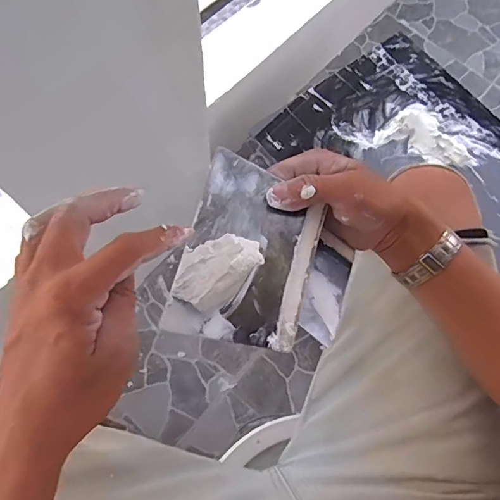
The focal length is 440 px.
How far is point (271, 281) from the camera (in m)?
0.298
